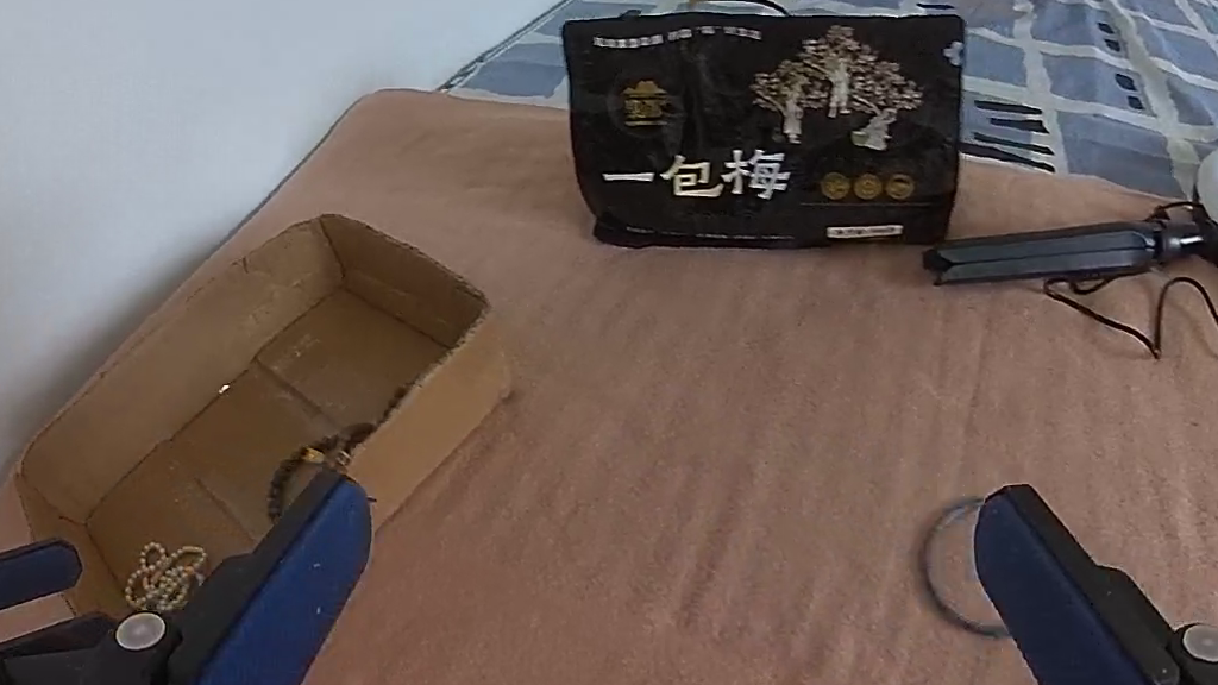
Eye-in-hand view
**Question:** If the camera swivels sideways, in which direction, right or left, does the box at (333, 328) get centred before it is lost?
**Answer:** Left

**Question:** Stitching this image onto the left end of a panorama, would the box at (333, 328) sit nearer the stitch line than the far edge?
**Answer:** No

